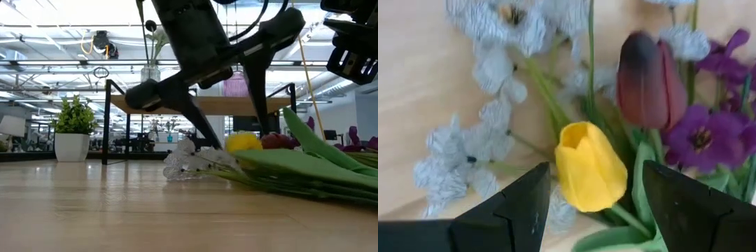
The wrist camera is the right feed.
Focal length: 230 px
**Question:** How much lateral travel brings the tool tip in line with the dark red tulip seen at x=646, y=80? (in cm) No need to be exact. Use a full sentence.
**Answer:** The sideways correction needed to align the end effector with the dark red tulip seen at x=646, y=80 is 2 centimetres right.

